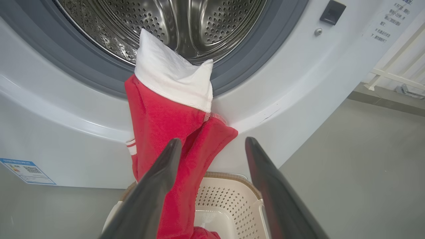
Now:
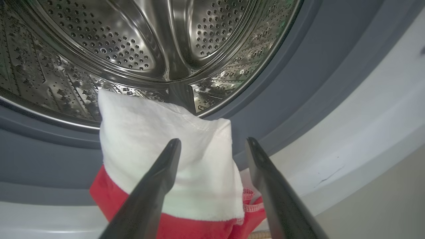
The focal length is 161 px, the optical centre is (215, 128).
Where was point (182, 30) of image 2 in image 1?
[196, 19]
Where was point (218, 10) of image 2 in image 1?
[227, 8]
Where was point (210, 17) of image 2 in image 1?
[219, 12]
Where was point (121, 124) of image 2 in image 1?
[150, 49]
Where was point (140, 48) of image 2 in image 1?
[160, 25]
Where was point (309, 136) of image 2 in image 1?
[259, 81]
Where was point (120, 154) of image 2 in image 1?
[147, 64]
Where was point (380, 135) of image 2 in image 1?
[302, 88]
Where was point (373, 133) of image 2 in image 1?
[298, 87]
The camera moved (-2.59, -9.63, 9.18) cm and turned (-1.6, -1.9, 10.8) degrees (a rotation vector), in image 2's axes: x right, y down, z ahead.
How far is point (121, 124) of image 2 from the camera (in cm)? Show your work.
Match in image 1: (150, 49)
Lens distortion: small
Without the rotation = (150, 49) rotated by (1.6, 1.9, -10.8) degrees = (141, 58)
Shift in y = 58 - 124 = -66 px
Pixels from centre = 58 - 128 = -70 px
Depth = (focal length × move down - pixels from centre × move ahead) / shift = (161 × (-9.63) - (-70) × 9.18) / (-66) = (-1550.43 - (-642.6)) / (-66) = -907.83 / (-66) = 13.8 cm
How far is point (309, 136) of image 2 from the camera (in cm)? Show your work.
Match in image 1: (259, 81)
Lens distortion: small
Without the rotation = (259, 81) rotated by (1.6, 1.9, -10.8) degrees = (255, 68)
Shift in y = 68 - 136 = -68 px
Pixels from centre = 68 - 128 = -60 px
Depth = (focal length × move down - pixels from centre × move ahead) / shift = (161 × (-9.63) - (-60) × 9.18) / (-68) = (-1550.43 - (-550.8)) / (-68) = -999.63 / (-68) = 14.7 cm
